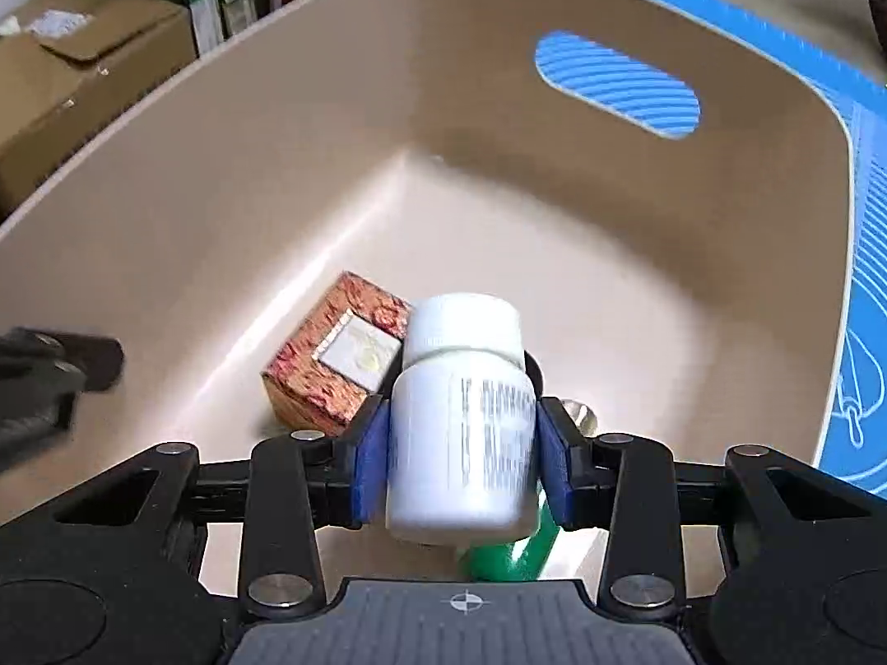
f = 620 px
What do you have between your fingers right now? A white plastic bottle.
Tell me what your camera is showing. My gripper is over a beige bin with an oval handle hole, with a few small items inside it and a cardboard box and a blue surface outside.
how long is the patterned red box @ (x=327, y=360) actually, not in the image About 6.4 cm.
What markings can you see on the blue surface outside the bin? It has white curved lines printed on it.
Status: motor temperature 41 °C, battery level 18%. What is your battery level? My battery level is 18%.
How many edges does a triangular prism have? Nine edges.
